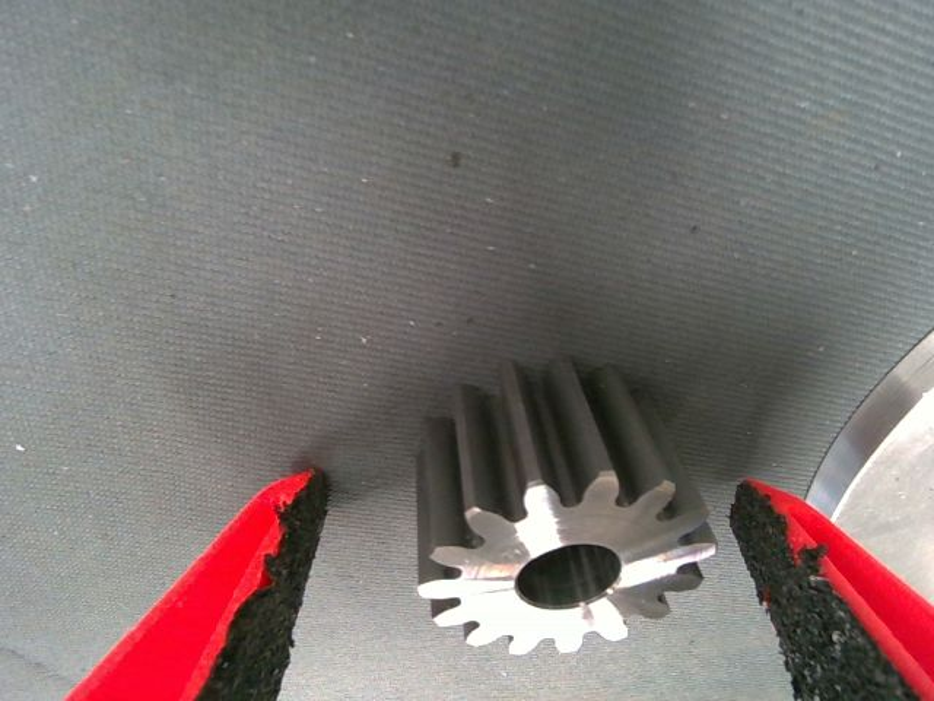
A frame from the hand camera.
the small silvery toothed gear width estimate ... 3.7 centimetres
the small silvery toothed gear camera depth ... 6.9 centimetres
